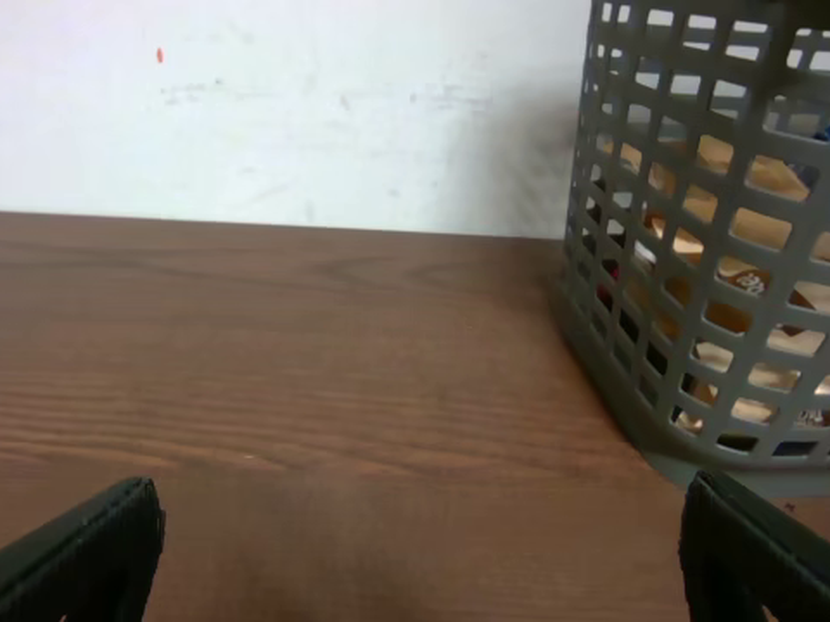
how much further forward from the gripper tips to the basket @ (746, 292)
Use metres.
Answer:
0.159 metres.
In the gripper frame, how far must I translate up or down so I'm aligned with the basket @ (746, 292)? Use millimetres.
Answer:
Down: 30 millimetres.
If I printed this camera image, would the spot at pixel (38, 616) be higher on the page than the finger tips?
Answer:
No.
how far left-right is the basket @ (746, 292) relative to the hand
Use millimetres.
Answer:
Right: 162 millimetres.
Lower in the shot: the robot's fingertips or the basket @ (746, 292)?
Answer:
The robot's fingertips.
